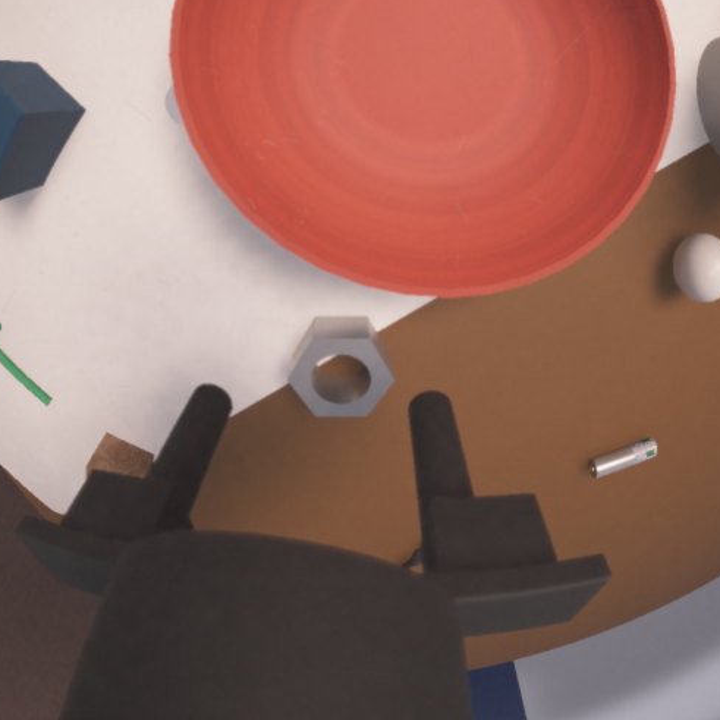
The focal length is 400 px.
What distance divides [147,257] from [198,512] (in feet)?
0.58

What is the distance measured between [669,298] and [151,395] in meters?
0.28

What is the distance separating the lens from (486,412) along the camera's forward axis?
8.16 inches

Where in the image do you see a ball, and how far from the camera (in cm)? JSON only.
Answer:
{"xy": [703, 267], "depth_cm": 13.5}

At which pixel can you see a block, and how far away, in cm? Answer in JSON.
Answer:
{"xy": [10, 128], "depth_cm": 8.4}

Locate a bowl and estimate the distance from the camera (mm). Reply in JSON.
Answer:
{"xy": [425, 97], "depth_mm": 122}

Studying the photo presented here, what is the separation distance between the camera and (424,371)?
19.2 cm

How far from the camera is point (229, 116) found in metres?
0.10

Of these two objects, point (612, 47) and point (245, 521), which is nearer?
point (612, 47)

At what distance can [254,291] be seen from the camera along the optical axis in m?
0.17

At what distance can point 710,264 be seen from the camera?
13.2 cm

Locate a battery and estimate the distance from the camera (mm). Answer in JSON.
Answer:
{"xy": [622, 458], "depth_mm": 221}

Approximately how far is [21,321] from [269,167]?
0.17m

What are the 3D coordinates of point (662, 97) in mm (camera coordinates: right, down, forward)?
(101, -86, 87)

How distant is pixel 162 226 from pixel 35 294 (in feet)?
0.29

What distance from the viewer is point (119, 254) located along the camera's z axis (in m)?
0.15

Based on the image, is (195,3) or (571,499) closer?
(195,3)

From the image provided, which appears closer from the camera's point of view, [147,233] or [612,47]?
[612,47]

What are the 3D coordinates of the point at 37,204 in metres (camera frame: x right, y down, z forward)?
(-0.150, -0.070, 0.135)

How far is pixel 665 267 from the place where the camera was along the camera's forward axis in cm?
16.4

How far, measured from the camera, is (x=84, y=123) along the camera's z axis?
0.12 m

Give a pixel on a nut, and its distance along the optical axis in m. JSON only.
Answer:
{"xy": [333, 387], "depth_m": 0.180}
